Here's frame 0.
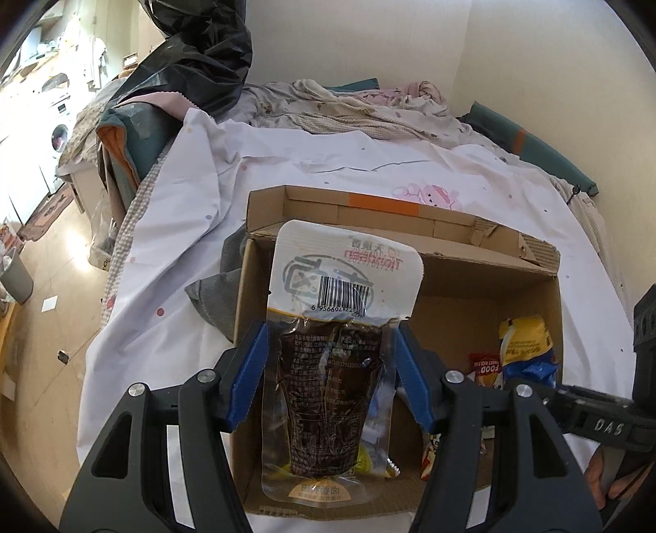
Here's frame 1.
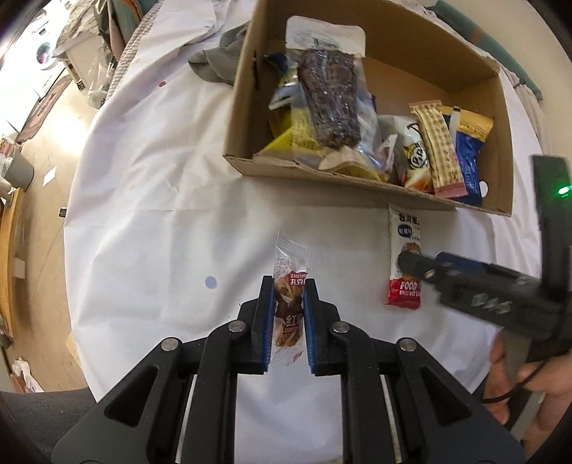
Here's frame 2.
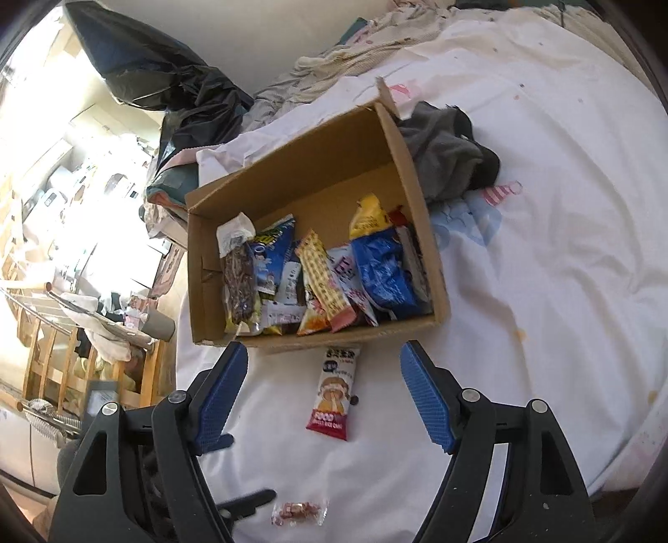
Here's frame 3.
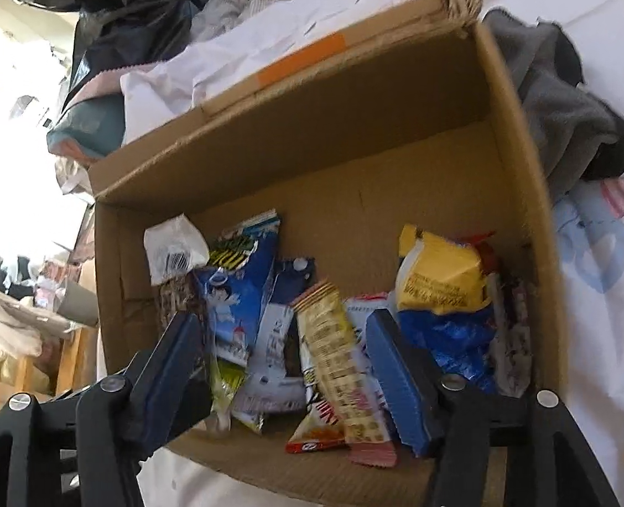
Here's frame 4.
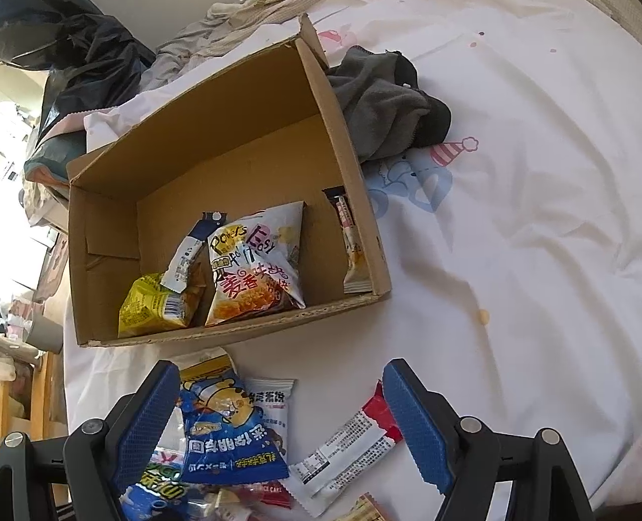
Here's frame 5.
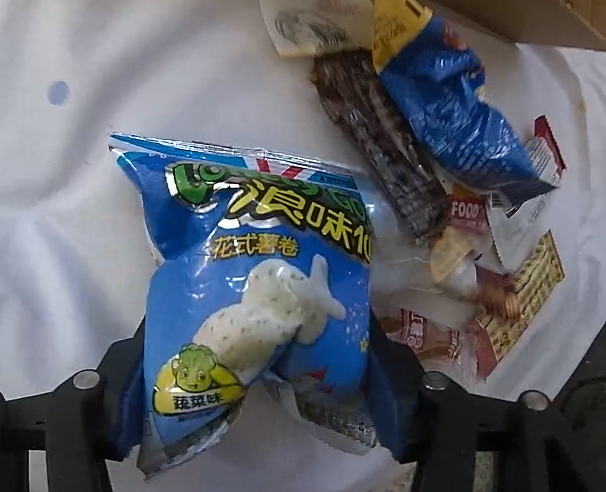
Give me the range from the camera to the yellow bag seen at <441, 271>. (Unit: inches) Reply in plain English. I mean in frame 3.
Looks like 5.0 inches.

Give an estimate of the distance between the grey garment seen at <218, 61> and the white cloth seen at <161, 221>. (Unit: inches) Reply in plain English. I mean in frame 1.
Estimated: 7.7 inches.

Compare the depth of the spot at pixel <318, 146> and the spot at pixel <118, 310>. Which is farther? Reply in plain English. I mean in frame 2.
The spot at pixel <118, 310>, by depth.

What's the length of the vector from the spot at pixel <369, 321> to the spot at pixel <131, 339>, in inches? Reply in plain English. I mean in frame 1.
approx 8.5 inches

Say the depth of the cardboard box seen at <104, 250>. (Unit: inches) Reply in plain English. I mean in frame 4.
Depth: 10.9 inches.

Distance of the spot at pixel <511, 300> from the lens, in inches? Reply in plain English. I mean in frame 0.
Somewhere near 9.4 inches.

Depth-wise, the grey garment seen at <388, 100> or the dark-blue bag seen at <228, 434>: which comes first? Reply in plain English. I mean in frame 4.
the dark-blue bag

